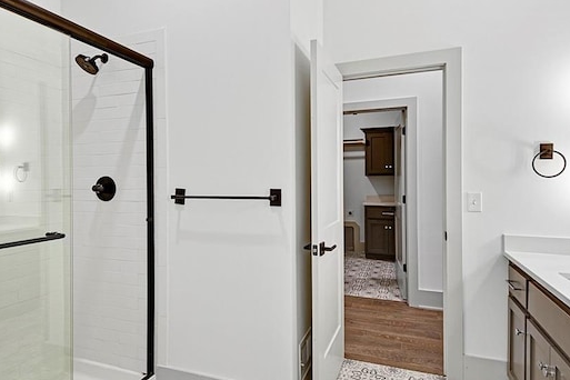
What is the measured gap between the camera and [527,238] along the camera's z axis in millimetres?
2245

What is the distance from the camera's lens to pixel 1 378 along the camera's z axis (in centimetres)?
185

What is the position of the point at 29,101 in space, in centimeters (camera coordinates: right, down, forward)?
(-136, -47, 191)

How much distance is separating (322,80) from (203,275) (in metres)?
1.30

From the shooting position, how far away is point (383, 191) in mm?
6252

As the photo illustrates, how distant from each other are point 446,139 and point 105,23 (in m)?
2.39

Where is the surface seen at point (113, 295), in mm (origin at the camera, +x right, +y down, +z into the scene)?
(-1104, 675, 2355)

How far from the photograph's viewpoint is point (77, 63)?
2204 millimetres

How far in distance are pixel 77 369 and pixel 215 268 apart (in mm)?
1231

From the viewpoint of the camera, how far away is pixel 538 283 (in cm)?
177

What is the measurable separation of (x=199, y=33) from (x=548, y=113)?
7.01 ft

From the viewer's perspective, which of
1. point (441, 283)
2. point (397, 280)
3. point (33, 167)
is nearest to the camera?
point (33, 167)

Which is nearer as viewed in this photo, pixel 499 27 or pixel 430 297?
pixel 499 27

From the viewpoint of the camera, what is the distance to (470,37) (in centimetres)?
232

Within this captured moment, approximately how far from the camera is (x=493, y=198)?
2.31 metres

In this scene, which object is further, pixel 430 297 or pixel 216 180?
pixel 430 297

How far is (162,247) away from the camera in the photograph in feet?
7.39

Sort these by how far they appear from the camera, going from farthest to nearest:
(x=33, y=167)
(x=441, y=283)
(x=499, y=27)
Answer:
(x=441, y=283) → (x=499, y=27) → (x=33, y=167)

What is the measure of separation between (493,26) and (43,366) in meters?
3.32

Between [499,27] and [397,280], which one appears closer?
[499,27]

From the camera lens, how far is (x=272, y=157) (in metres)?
1.98

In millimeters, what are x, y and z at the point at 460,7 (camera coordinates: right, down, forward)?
(1134, -1182, 2339)

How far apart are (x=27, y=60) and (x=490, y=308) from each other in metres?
3.06
